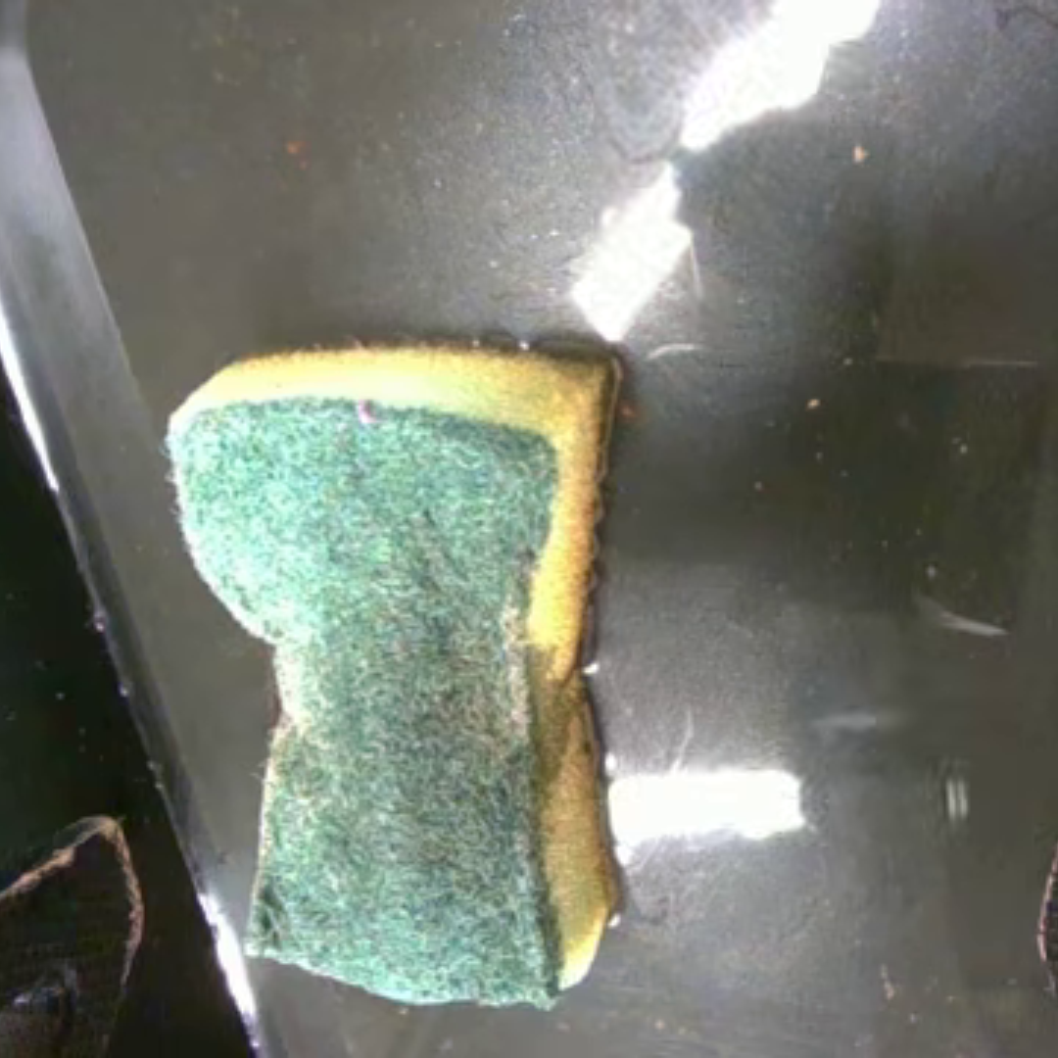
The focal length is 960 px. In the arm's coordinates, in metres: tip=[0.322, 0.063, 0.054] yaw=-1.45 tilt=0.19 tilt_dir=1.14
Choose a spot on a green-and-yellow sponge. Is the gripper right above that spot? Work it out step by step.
Green-and-yellow sponge: at (421, 706)
Where the gripper would land: (644, 635)
Offset right in the image ≈ -0.027 m
Offset up in the image ≈ -0.001 m
Image right, in the arm's axes = (cos(yaw), sin(yaw)) = (cos(-1.45), sin(-1.45)) = (0.121, -0.993)
Image up, in the arm's axes = (-sin(yaw), cos(yaw)) = (0.993, 0.121)
Move = offset right × image right + offset up × image up = -0.027 × (0.121, -0.993) + (-0.001) × (0.993, 0.121) = (-0.004, 0.027) m
Target = tip + move = (0.322, 0.063) + (-0.004, 0.027) = (0.318, 0.090) m
Length of the move = √((-0.004)² + 0.027²) = 0.027 m
Lined up (within 0.02 m)? 0.027 ≥ 0.02, so no
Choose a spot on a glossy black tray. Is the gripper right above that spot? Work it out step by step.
Glossy black tray: at (889, 442)
Where the gripper would land: (644, 635)
Offset right in the image ≈ 0.033 m
Offset up in the image ≈ 0.032 m
Image right, in the arm's axes = (cos(yaw), sin(yaw)) = (cos(-1.45), sin(-1.45)) = (0.121, -0.993)
Image up, in the arm's axes = (-sin(yaw), cos(yaw)) = (0.993, 0.121)
Move = offset right × image right + offset up × image up = 0.033 × (0.121, -0.993) + 0.032 × (0.993, 0.121) = (0.036, -0.029) m
Target = tip + move = (0.322, 0.063) + (0.036, -0.029) = (0.358, 0.034) m
Length of the move = √(0.036² + (-0.029)²) = 0.046 m
Lined up (within 0.02 m)? 0.046 ≥ 0.02, so no
